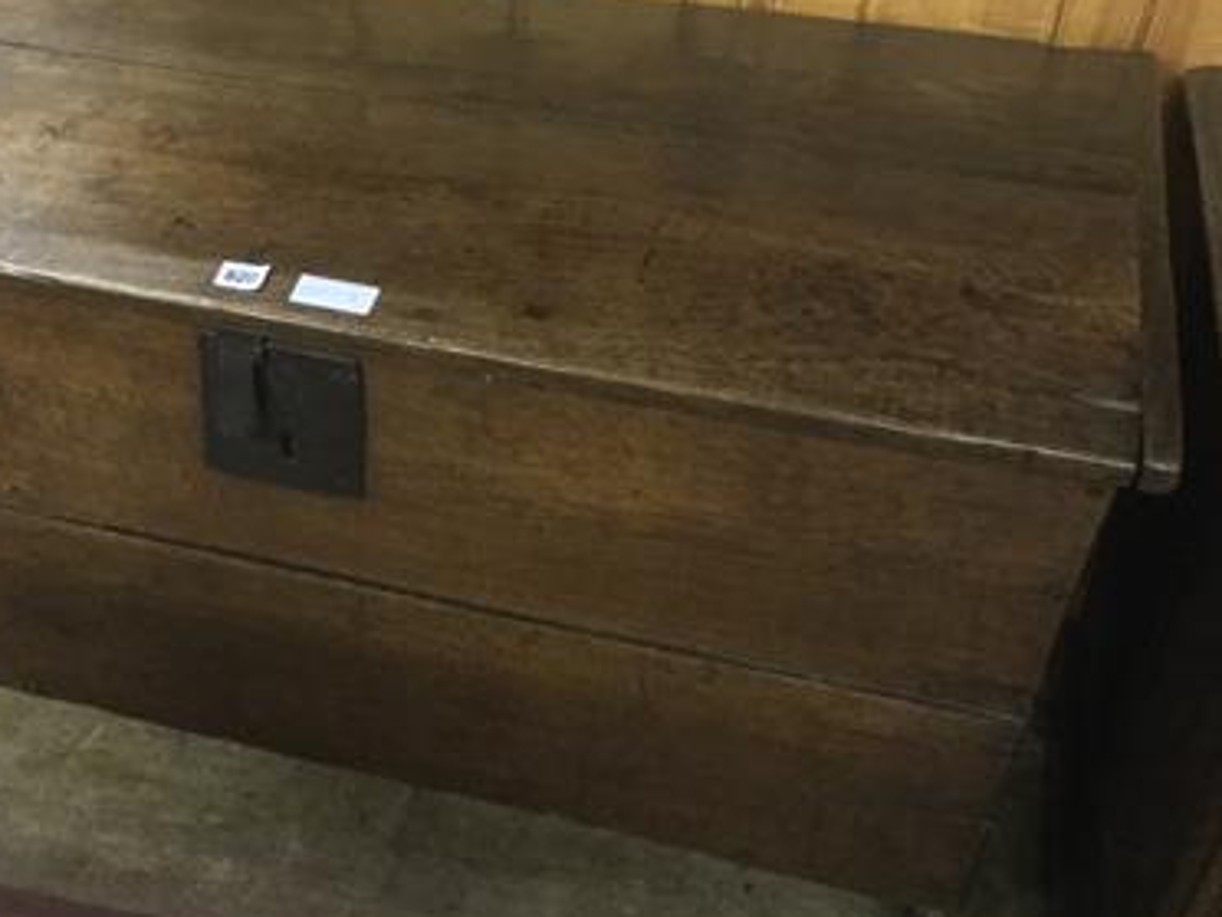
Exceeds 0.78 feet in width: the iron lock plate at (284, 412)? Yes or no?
No

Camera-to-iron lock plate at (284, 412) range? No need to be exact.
6 feet

